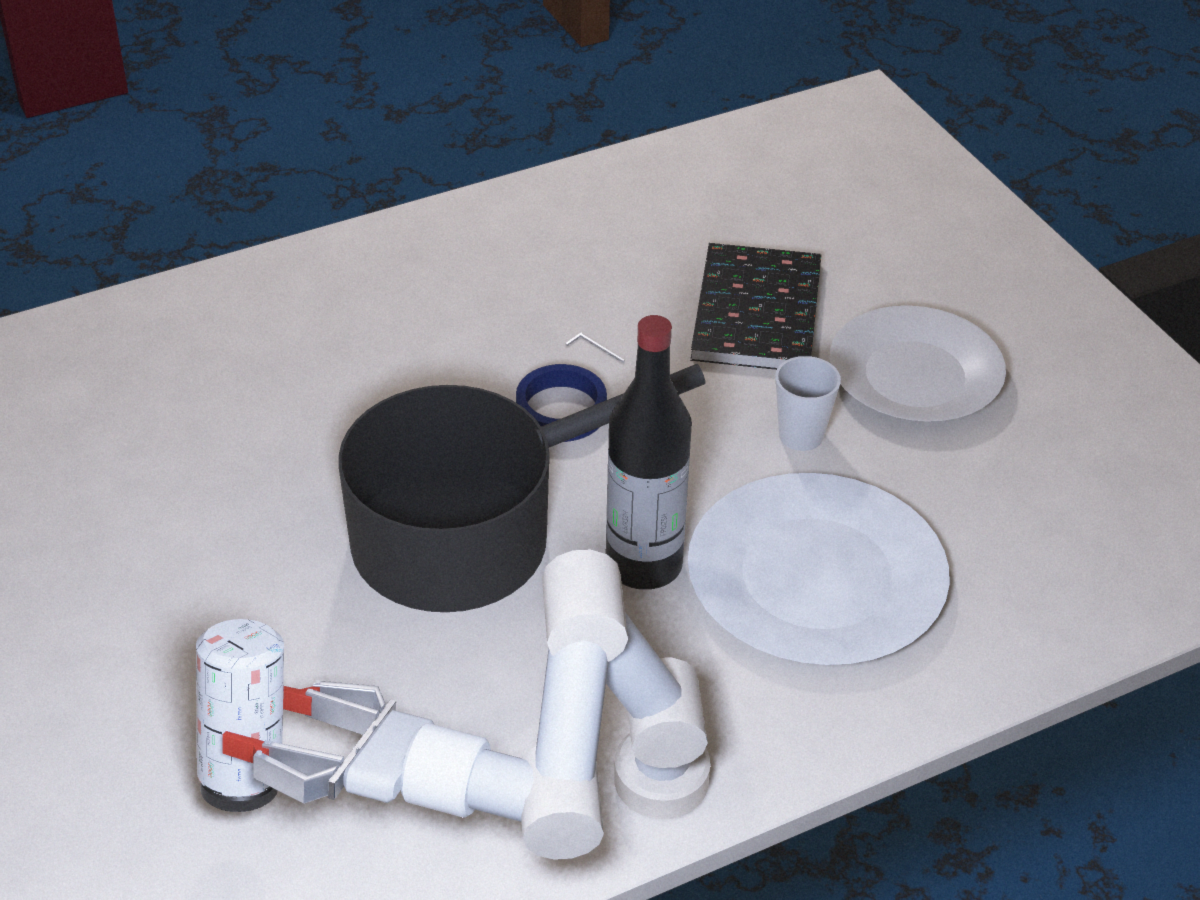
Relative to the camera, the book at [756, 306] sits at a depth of 2.20 metres.
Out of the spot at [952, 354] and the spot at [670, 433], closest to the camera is the spot at [670, 433].
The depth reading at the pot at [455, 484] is 2.01 metres.
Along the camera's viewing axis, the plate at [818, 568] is 1.93 metres out.
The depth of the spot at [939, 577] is 1.91 metres.
